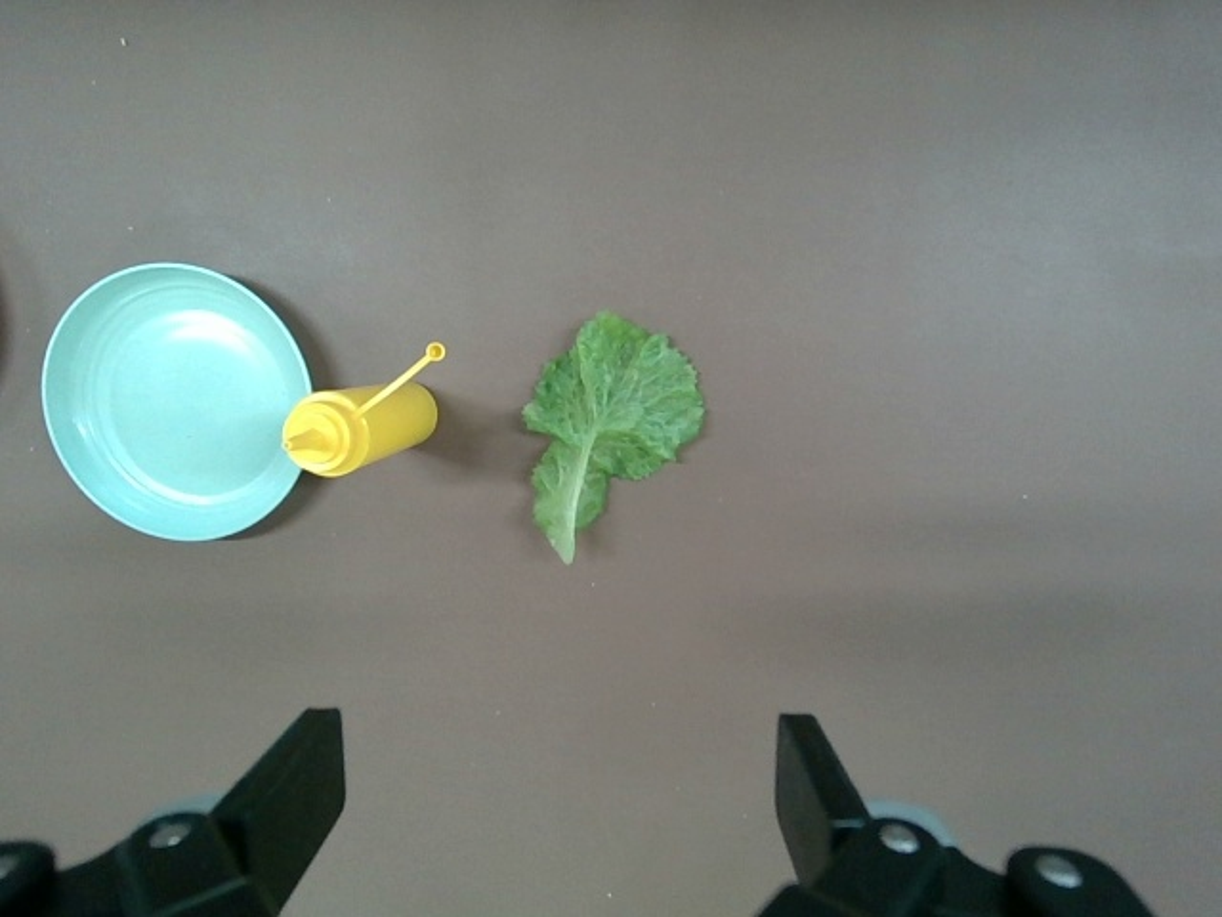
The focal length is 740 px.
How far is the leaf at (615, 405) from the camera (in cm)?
52.6
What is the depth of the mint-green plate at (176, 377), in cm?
53.9
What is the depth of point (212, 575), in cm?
56.9
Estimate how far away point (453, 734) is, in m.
0.581
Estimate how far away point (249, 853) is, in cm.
11.3
